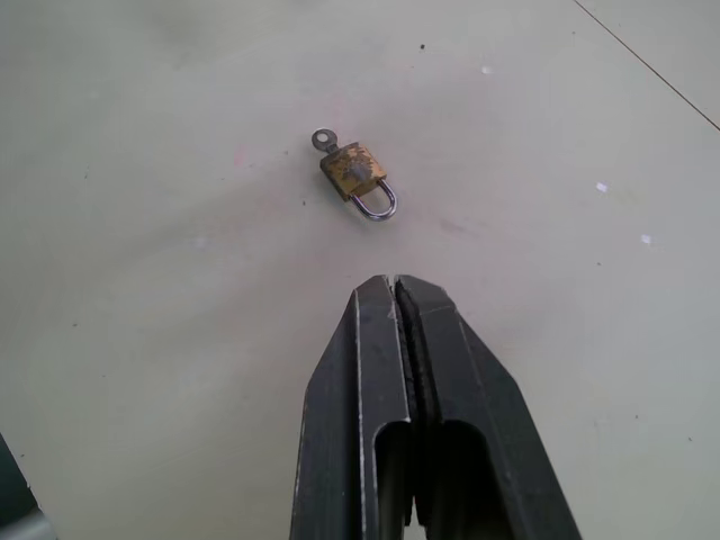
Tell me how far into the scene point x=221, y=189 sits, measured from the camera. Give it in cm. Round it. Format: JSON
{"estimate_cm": 20}

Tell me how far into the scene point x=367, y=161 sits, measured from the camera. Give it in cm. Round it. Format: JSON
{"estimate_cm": 20}

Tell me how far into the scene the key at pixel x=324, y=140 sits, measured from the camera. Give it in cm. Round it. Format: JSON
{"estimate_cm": 21}

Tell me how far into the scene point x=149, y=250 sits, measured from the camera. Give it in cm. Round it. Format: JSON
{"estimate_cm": 18}

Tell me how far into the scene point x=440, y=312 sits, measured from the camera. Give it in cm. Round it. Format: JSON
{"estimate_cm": 7}

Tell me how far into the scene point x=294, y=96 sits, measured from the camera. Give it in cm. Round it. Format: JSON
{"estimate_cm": 22}

